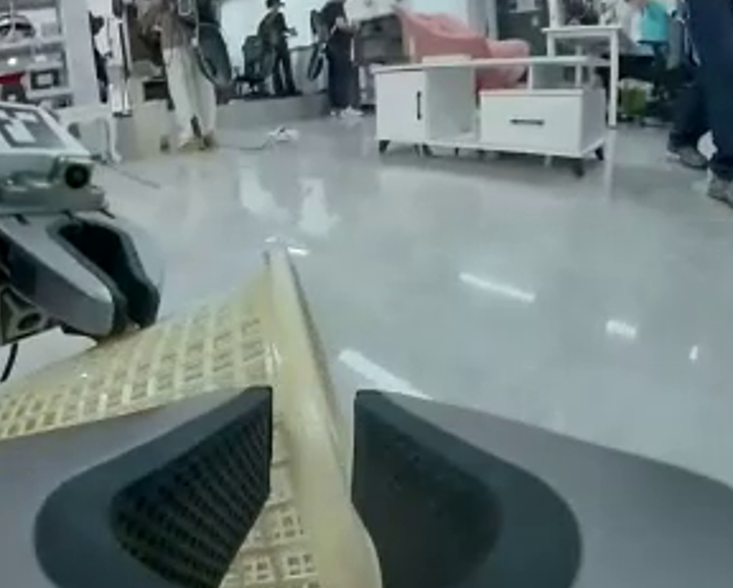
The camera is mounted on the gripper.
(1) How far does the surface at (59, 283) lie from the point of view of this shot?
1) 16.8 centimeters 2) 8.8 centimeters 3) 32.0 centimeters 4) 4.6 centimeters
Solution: 1
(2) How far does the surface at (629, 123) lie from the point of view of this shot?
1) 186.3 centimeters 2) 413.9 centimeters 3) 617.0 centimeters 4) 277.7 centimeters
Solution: 4
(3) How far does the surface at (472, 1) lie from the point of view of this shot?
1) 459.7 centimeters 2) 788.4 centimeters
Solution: 1
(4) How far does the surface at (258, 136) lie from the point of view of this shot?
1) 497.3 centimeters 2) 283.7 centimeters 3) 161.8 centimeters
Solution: 2
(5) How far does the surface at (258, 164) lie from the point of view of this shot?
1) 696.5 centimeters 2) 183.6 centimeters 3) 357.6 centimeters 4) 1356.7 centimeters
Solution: 2
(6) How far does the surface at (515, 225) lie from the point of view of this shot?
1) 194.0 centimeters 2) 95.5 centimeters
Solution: 2
